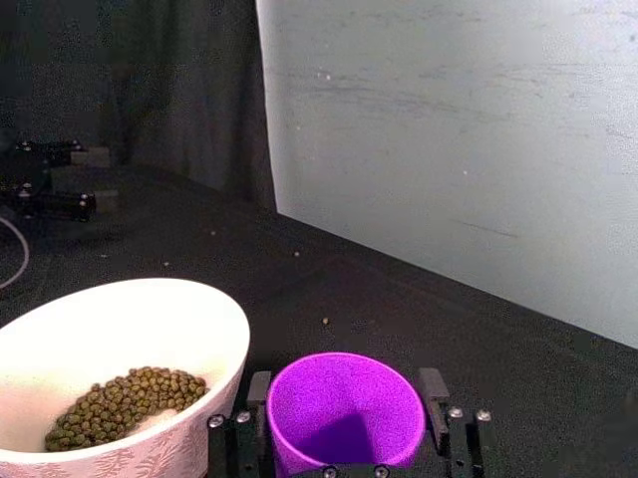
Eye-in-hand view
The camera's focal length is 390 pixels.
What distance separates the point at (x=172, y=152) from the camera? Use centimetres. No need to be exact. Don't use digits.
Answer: Eighty-nine centimetres
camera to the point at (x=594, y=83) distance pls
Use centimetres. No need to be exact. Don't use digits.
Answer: Fifty-three centimetres
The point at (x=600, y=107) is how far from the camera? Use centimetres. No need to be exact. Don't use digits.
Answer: Fifty-three centimetres
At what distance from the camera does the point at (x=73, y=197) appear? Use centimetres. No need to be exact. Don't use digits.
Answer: Thirty-three centimetres
